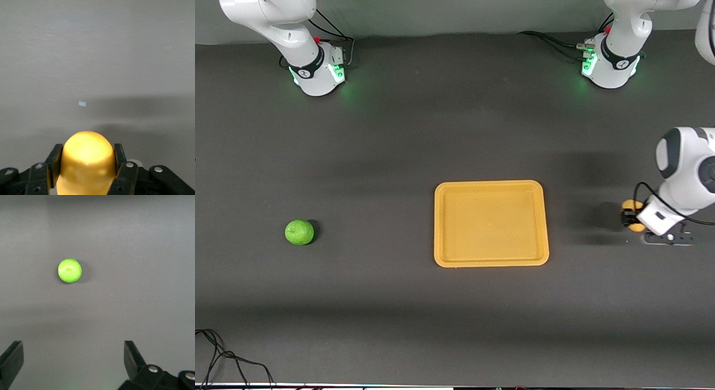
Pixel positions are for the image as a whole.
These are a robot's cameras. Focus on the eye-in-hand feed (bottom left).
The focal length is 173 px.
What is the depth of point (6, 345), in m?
0.662
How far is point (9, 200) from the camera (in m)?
0.561
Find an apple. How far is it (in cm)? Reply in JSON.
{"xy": [69, 271], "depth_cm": 52.9}
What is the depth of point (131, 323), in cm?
63.0
